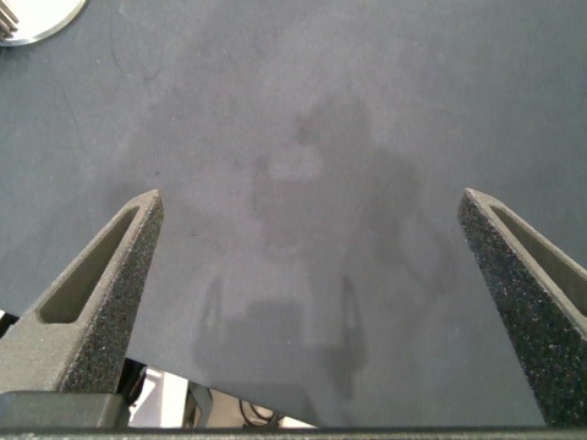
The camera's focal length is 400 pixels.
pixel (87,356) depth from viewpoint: 7 cm
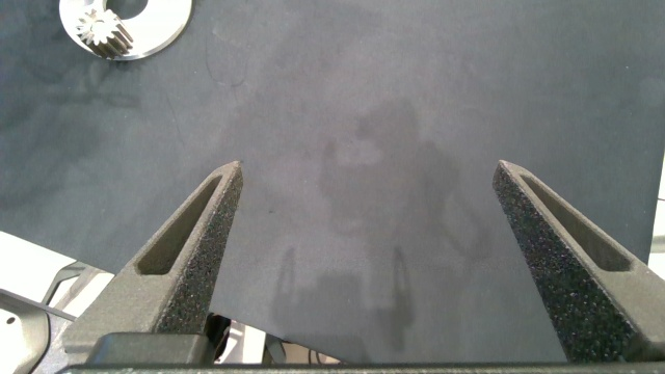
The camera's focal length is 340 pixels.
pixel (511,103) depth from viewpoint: 36 cm
